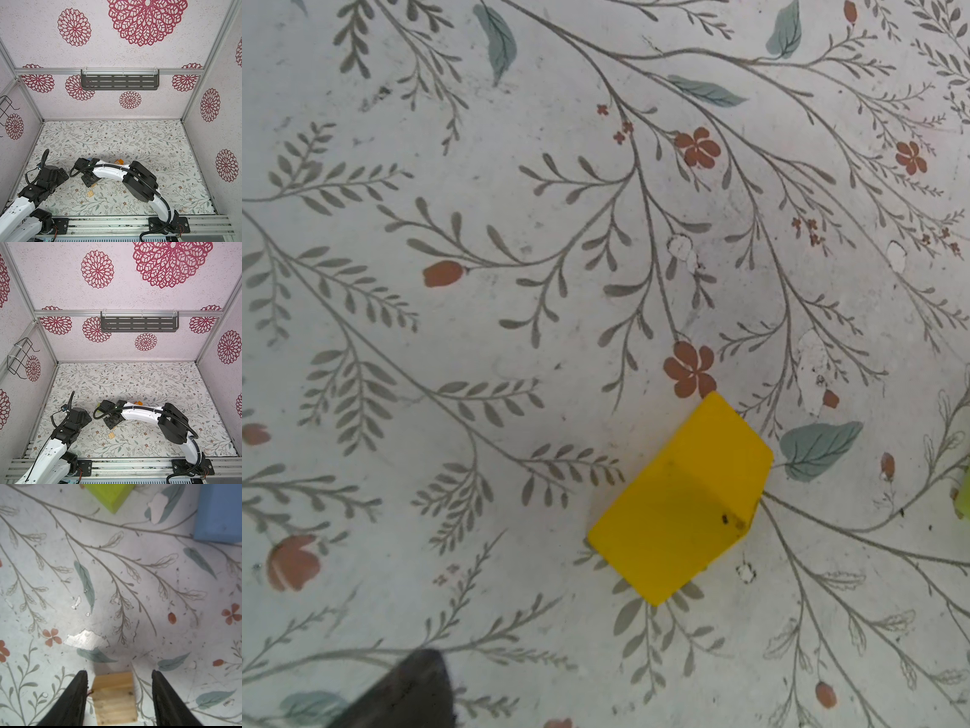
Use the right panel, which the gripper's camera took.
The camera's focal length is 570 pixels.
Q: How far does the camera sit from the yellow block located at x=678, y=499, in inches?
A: 6.1 inches
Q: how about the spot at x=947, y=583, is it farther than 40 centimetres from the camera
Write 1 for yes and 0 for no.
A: 0
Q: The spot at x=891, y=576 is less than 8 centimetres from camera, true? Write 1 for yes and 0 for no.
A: 0
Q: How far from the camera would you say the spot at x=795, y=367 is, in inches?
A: 7.5 inches
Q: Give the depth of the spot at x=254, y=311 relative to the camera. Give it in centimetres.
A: 17.9 centimetres
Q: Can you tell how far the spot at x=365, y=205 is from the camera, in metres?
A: 0.187 metres
